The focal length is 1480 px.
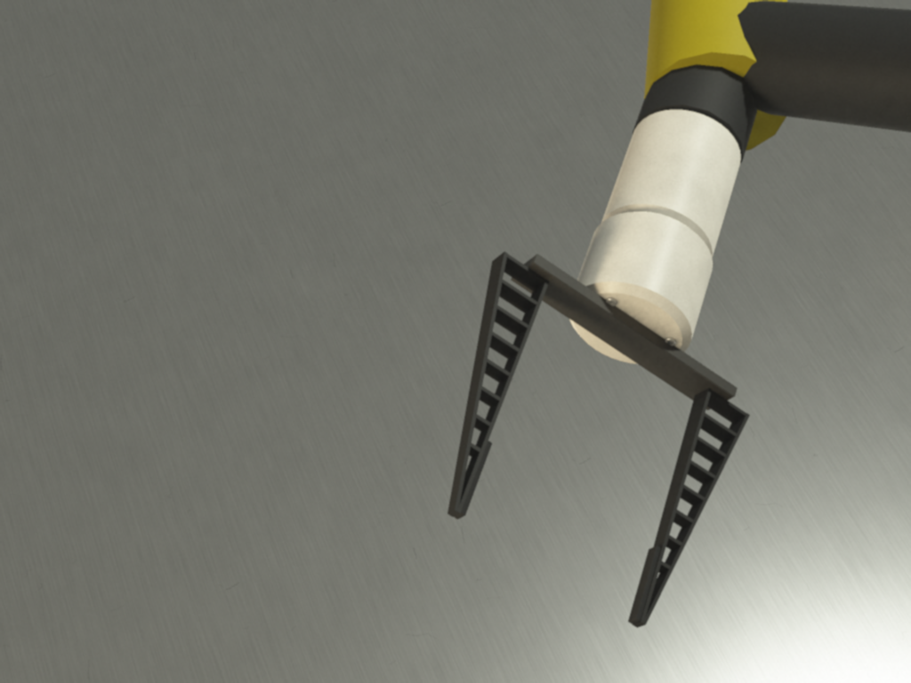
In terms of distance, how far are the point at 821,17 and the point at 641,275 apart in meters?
0.166

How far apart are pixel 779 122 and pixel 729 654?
780mm

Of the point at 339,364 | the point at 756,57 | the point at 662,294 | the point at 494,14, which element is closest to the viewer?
the point at 662,294

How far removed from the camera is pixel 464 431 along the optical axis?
1.994 ft

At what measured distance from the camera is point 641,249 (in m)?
0.662

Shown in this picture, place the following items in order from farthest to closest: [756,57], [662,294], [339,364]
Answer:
[339,364], [756,57], [662,294]

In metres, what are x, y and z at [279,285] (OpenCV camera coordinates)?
(-0.198, -0.063, 1.667)

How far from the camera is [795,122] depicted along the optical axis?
182.7cm

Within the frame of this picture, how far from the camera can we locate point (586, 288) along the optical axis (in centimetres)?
65.5

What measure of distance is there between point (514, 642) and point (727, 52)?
2.686ft

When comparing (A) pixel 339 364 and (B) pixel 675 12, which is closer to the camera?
(B) pixel 675 12

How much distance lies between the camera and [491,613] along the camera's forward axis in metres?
1.434

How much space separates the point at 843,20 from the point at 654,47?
0.103 metres

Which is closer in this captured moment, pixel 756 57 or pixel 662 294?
pixel 662 294

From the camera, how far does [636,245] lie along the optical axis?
66.4 centimetres

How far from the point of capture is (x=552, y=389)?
158.9 cm

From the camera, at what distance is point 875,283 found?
5.511 ft

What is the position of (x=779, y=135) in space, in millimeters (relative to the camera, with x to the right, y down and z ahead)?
(398, -252, 1814)

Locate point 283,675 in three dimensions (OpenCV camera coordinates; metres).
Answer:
(-0.162, 0.315, 1.394)

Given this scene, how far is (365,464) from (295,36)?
651 millimetres

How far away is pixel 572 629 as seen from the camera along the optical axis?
4.676 ft

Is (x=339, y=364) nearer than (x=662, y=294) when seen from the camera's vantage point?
No

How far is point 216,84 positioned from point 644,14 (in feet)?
1.850
